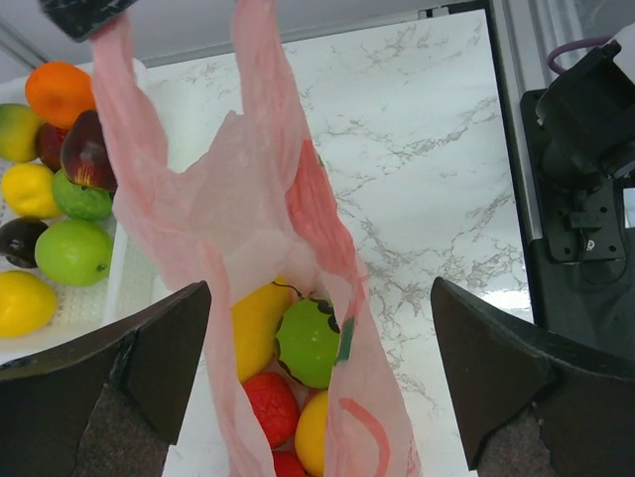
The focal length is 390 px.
Find the displacement vector from the gripper fingertips to the yellow lemon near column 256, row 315, in centimeters, with components along the camera axes, x forward, y left, z up.
23.8, 6.5, -5.7
What is the position of the green apple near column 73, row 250 relative to the gripper's fingertip point, as x, y, z in centimeters with camera axes x forward, y left, z up?
28.2, 27.7, 0.6
